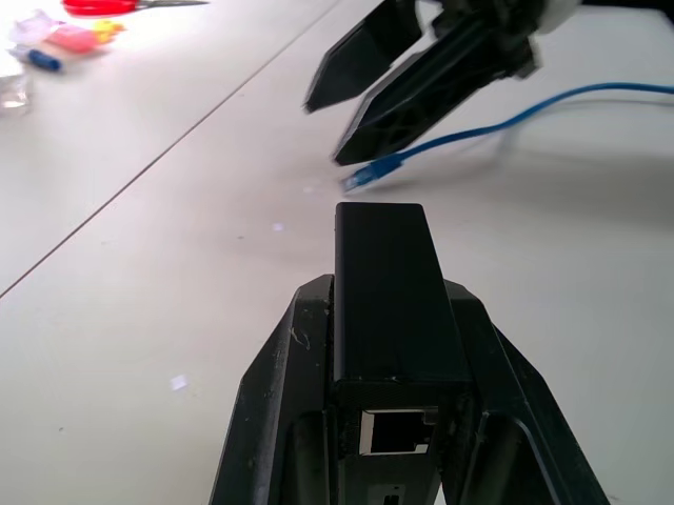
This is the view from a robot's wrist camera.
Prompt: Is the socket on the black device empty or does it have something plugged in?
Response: The socket is empty, with nothing plugged in.

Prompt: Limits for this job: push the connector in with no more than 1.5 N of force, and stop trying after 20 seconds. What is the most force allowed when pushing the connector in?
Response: 1.5 N

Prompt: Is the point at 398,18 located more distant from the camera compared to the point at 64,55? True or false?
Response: false

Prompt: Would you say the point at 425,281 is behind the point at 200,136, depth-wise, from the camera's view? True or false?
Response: false

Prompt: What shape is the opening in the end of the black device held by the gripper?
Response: The opening is roughly rectangular.

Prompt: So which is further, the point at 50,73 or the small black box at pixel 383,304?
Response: point at 50,73

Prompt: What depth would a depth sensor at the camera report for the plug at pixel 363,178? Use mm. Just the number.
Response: 240

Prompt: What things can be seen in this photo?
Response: Black grippers, a black device with a socket, a blue cable, a white table, and small colourful items

